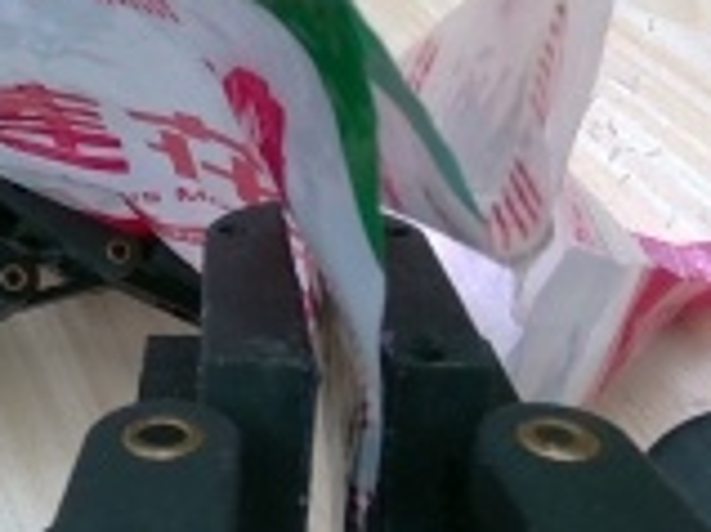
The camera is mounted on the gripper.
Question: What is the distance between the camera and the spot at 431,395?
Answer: I'd estimate 8.0cm.

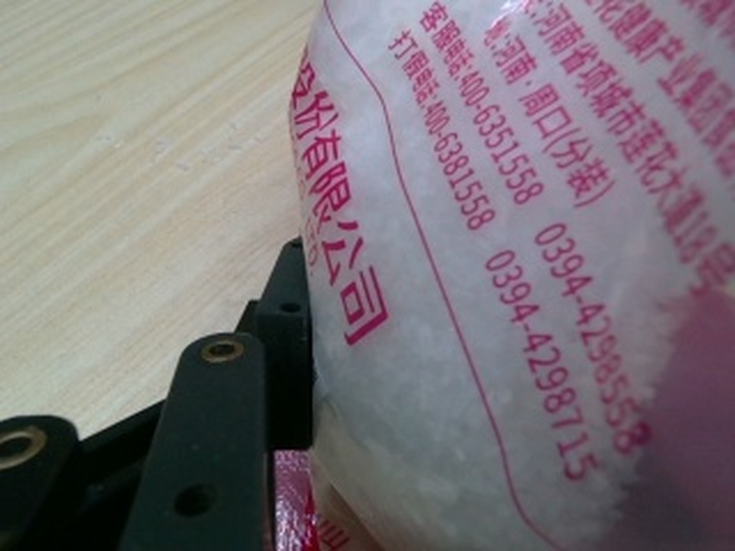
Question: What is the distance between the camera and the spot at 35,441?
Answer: I'd estimate 6.1cm.

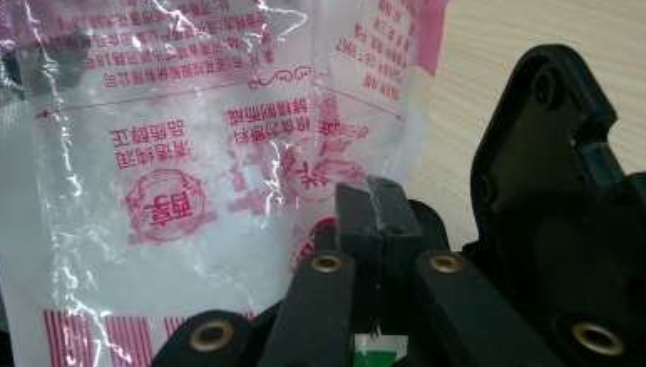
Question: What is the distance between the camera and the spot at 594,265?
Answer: I'd estimate 7.4cm.

